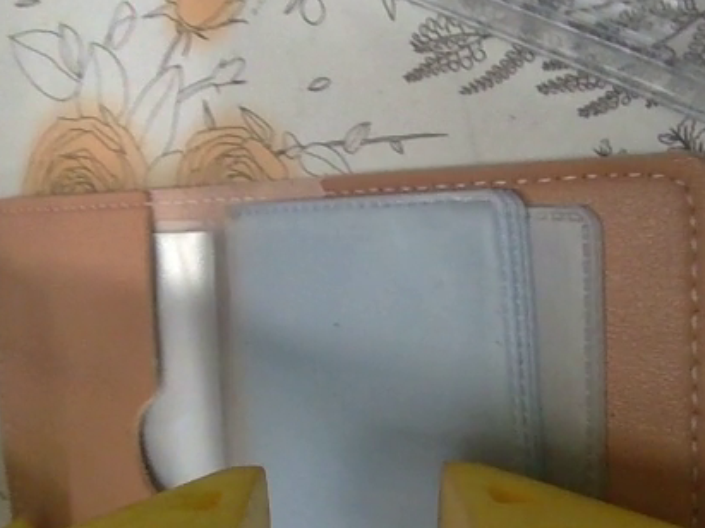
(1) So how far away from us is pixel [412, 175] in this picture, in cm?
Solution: Pixel [412, 175] sits about 11.2 centimetres away.
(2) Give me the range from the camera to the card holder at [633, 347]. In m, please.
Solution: The camera is 0.091 metres from the card holder at [633, 347].
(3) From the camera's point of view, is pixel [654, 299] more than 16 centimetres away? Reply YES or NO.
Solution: NO
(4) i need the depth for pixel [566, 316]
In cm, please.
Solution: Estimated at 9.3 centimetres.
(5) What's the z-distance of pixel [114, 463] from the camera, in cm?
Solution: About 14.7 centimetres from the camera.
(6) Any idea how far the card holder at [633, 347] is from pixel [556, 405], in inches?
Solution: approx 0.5 inches
